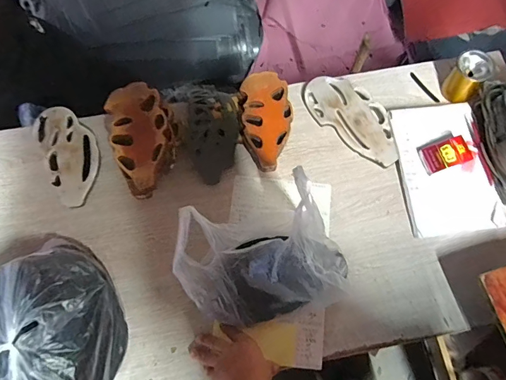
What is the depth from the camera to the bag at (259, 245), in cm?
57.7
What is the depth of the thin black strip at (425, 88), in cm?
84.9
